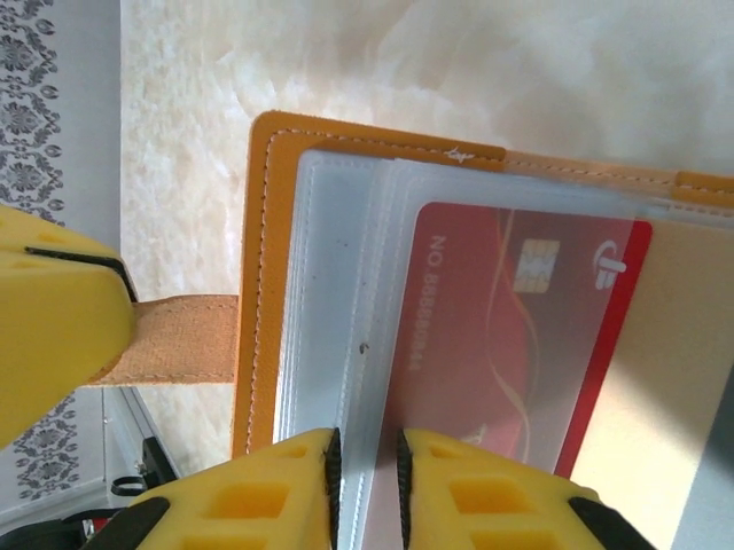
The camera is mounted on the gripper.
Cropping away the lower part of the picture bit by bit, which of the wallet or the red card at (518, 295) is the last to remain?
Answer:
the wallet
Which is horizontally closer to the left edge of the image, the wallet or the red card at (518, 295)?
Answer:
the wallet
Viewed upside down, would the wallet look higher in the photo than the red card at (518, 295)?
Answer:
no
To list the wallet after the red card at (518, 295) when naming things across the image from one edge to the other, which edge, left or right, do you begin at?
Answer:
right
